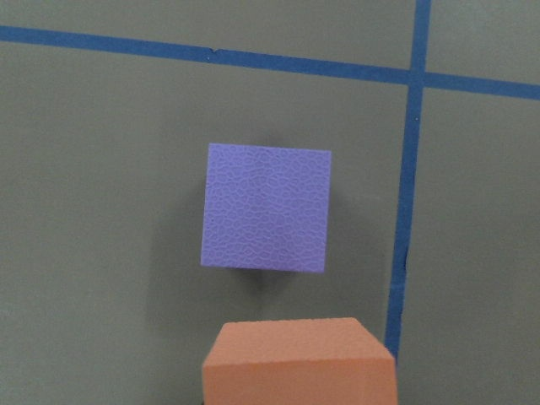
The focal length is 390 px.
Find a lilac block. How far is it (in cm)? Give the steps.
Location: (267, 193)
Opposite edges: (205, 204), (326, 212)
Apparent span = √((326 − 205)² + (212 − 204)²) = 121 px
True span ≈ 5.9 cm
Depth = focal length × true span ÷ apparent span = 390 × 5.9 ÷ 121 = 19.0 cm
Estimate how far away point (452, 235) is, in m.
0.256
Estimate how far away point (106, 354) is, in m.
0.247
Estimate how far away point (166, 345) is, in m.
0.248
